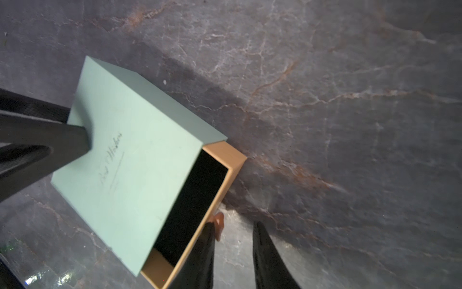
<question>Is the gripper pointing at the tan tray seen at (225, 153) tightly enough, meaning within 2 cm? (yes/no)</question>
<answer>no</answer>
<question>Determine the axial distance between the fingertips and the tan tray seen at (225, 153). I need it in cm. Tell me briefly.</question>
<answer>About 1.4 cm, forward only.</answer>
